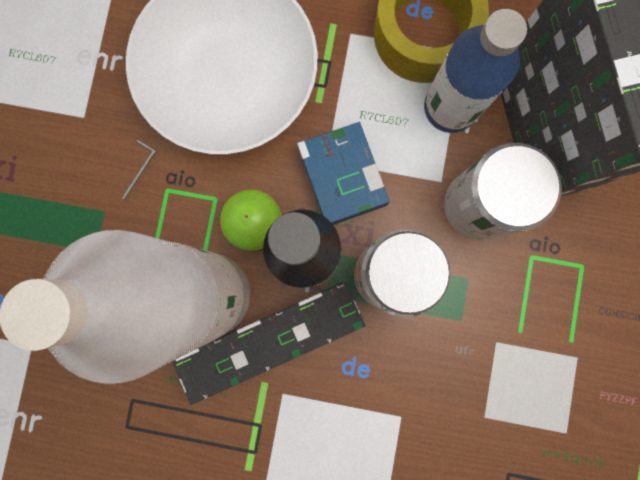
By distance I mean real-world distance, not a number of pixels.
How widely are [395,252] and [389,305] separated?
40mm

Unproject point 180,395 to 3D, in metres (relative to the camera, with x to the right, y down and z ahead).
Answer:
(-0.142, 0.158, 0.518)

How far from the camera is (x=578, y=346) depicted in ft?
1.693

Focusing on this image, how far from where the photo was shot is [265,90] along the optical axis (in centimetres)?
53.9

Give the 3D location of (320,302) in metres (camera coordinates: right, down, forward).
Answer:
(0.000, 0.060, 0.488)

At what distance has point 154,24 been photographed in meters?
0.516

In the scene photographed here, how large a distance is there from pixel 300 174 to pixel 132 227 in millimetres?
184

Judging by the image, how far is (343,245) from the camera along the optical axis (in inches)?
20.80

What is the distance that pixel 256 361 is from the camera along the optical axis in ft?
1.589

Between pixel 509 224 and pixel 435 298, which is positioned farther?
pixel 509 224

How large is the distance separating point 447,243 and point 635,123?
217mm

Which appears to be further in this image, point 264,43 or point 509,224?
point 264,43

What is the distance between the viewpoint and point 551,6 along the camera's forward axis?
40.4cm

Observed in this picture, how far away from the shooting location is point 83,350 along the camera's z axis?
0.814 feet

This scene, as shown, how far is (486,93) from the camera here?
42.3 centimetres

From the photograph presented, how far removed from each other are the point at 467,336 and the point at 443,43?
30.9 cm

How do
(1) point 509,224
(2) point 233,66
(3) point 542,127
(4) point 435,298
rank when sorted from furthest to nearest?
(2) point 233,66 → (3) point 542,127 → (1) point 509,224 → (4) point 435,298
